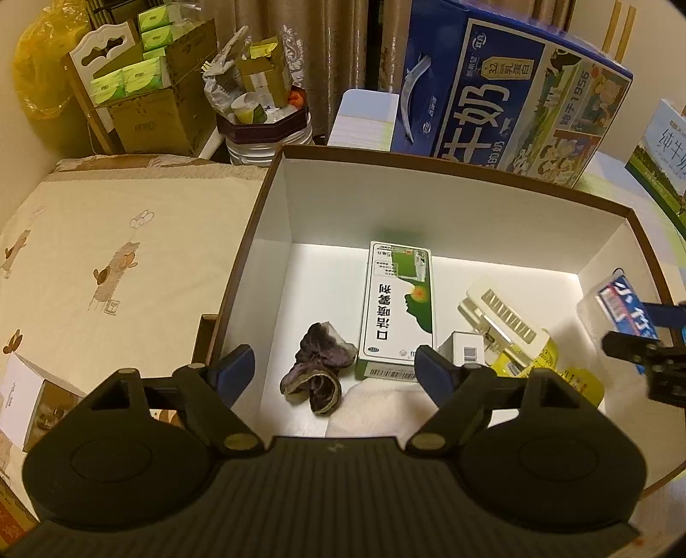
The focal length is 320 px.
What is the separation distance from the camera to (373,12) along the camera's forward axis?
102.1 centimetres

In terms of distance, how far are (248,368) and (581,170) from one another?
19.04 inches

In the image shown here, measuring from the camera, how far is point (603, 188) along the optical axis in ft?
1.336

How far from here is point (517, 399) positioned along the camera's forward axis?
0.083m

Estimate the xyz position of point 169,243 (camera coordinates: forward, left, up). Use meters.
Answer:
(0.676, 0.389, 0.066)

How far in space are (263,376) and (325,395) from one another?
0.060 meters

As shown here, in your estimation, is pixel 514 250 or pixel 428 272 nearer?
pixel 428 272

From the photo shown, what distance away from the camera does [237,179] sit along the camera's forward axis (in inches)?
31.79

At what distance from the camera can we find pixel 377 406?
201mm

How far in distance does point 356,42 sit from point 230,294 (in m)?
1.373

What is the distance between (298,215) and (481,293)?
7.00 inches

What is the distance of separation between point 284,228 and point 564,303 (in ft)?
0.995

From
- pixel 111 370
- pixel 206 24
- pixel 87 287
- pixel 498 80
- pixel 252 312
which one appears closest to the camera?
pixel 252 312

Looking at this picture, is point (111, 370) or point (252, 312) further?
point (111, 370)

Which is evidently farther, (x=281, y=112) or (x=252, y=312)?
(x=281, y=112)

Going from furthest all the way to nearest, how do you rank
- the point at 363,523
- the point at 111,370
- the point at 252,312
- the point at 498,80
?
the point at 111,370 > the point at 498,80 > the point at 252,312 > the point at 363,523

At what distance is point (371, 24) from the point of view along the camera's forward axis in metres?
1.068

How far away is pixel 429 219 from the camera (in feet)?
0.877

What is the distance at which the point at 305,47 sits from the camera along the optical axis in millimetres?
1204

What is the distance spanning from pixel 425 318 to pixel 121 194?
0.931 metres

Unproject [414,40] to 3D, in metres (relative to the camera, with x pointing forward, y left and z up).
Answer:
(0.241, -0.076, 0.222)

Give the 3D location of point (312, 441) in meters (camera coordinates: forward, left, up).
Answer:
(0.061, 0.005, -0.036)

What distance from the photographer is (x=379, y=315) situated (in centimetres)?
23.2
